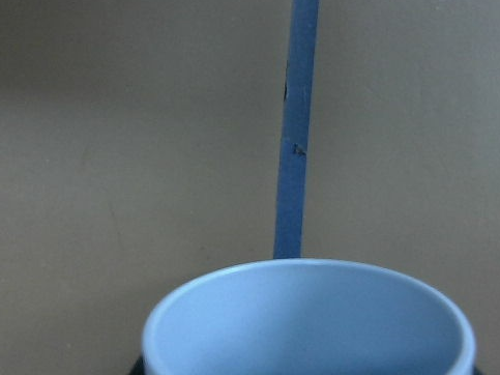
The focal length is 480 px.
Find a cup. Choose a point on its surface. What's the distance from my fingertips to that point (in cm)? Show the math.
Where the fingertips would meet: pixel (294, 350), depth ≈ 16.0 cm
Cup: pixel (283, 341), depth ≈ 14.4 cm
Ahead = object depth − fingertip depth = 14.4 − 16.0 = -1.6 cm
Right of the fingertips ≈ -0.5 cm
Down from the fingertips ≈ -0.9 cm
Straight-line distance = √(ahead² + right² + down²) = √((-1.6)² + (-0.5)² + (-0.9)²) = 1.9 cm
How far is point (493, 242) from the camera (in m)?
0.187
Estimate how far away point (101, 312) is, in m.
0.165
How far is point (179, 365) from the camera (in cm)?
13.2
